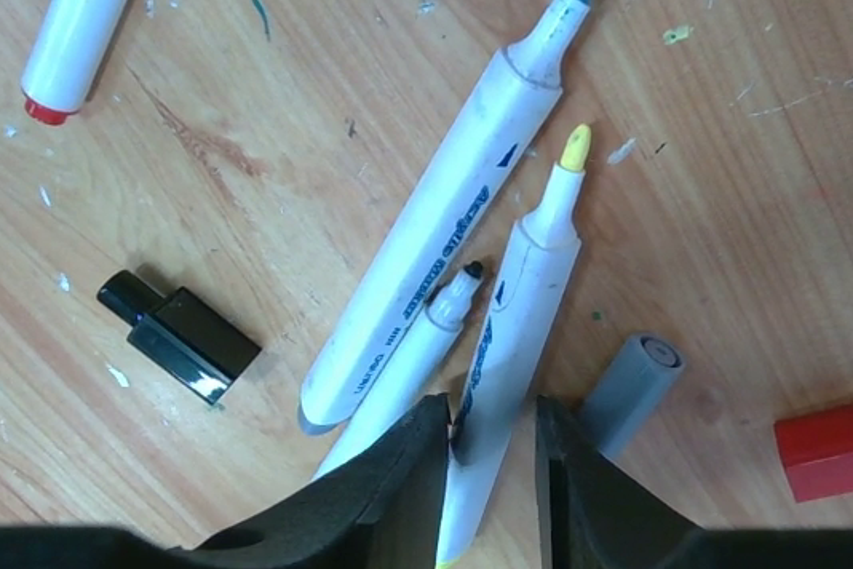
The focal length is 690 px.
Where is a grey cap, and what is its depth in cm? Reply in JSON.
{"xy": [630, 395], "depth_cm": 13.5}
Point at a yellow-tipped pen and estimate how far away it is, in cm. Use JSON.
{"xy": [524, 285], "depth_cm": 12.7}
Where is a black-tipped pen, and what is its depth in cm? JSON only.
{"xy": [430, 328], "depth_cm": 13.8}
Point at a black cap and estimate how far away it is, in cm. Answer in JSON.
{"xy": [181, 334], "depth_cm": 14.4}
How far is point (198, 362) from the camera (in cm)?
14.5
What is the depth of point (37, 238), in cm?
15.3
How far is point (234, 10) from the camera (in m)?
0.119
